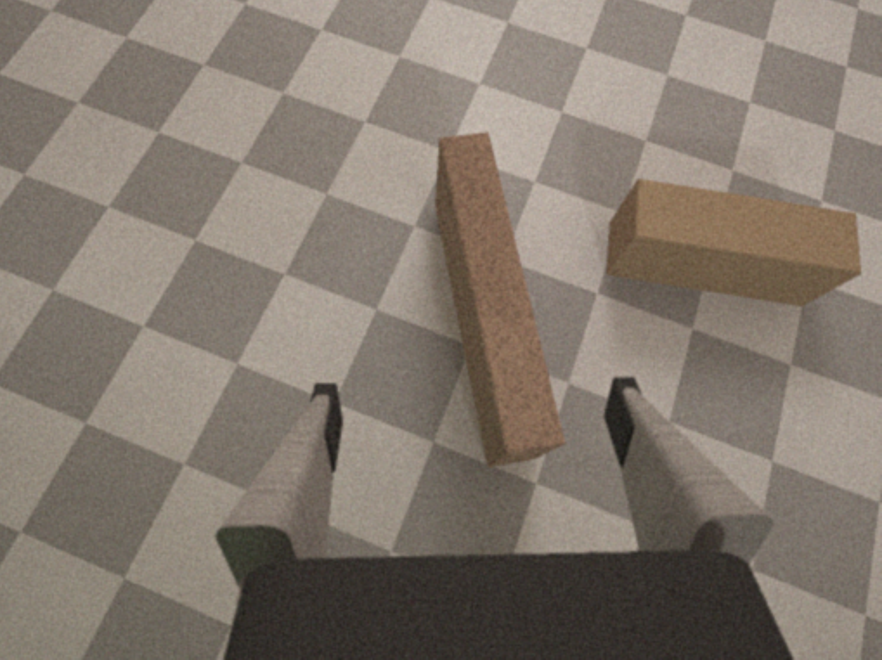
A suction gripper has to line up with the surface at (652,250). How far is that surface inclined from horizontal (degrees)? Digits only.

90

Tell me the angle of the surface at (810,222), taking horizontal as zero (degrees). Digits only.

0

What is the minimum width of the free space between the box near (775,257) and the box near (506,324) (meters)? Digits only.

0.06

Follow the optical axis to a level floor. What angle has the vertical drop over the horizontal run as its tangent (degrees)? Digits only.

71

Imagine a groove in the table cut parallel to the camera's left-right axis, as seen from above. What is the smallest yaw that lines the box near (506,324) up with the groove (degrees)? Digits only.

80

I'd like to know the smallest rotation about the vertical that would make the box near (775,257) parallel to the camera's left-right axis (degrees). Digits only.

9

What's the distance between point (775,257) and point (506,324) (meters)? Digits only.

0.13

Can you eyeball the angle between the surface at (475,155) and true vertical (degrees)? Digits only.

90

